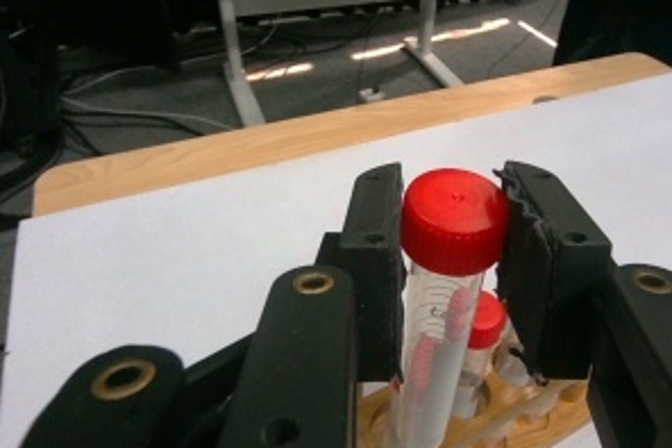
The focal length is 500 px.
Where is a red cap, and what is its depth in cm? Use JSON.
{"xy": [455, 205], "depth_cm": 8.8}
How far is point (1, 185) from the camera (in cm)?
127.9
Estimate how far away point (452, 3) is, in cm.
250.4
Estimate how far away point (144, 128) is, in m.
1.552
